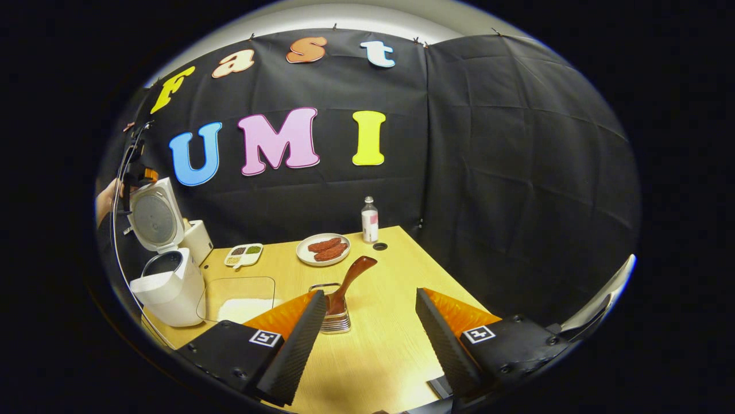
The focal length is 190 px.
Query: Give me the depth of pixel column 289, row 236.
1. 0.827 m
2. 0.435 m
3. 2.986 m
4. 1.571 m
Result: 1. 0.827 m
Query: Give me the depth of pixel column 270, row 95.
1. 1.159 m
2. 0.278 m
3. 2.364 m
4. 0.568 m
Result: 4. 0.568 m
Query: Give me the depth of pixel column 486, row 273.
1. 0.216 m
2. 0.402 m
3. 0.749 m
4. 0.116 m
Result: 3. 0.749 m
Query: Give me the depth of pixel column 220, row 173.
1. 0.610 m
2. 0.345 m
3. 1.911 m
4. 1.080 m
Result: 1. 0.610 m
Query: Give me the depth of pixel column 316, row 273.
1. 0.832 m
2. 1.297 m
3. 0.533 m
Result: 3. 0.533 m
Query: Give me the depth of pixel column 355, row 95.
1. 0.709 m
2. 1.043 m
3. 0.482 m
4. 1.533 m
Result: 1. 0.709 m
